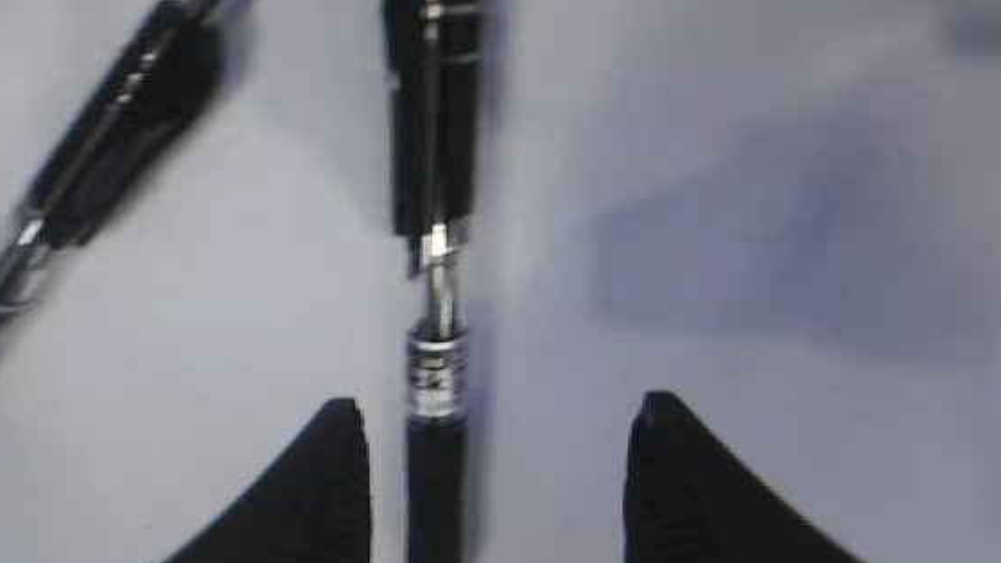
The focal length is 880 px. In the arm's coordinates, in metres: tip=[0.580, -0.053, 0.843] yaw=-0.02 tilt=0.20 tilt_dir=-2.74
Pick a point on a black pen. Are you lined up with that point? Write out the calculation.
Black pen: pixel (435, 379)
Going straight down, the gripper lands at: (529, 264)
Offset right in the picture ≈ -0.016 m
Offset up in the picture ≈ -0.019 m
Picture right, in the arm's axes = (cos(yaw), sin(yaw)) = (cos(-0.02), sin(-0.02)) = (1.000, -0.020)
Picture up, in the arm's axes = (-sin(yaw), cos(yaw)) = (0.020, 1.000)
Move = offset right × picture right + offset up × picture up = -0.016 × (1.000, -0.020) + (-0.019) × (0.020, 1.000) = (-0.016, -0.019) m
New position = tip + move = (0.580, -0.053) + (-0.016, -0.019) = (0.564, -0.072) m
Length of the move = √((-0.016)² + (-0.019)²) = 0.025 m
Lined up (within 0.02 m)? 0.025 ≥ 0.02, so no
